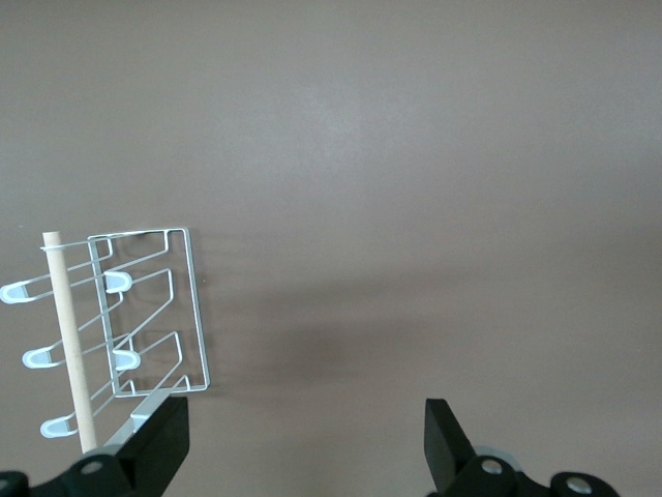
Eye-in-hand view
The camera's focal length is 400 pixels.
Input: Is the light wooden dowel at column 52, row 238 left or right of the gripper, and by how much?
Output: Left: 24.9 cm
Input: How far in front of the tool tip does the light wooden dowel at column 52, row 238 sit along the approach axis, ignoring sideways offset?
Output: ~20.6 cm
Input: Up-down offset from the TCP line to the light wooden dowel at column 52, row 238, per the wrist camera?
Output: Up: 5.8 cm
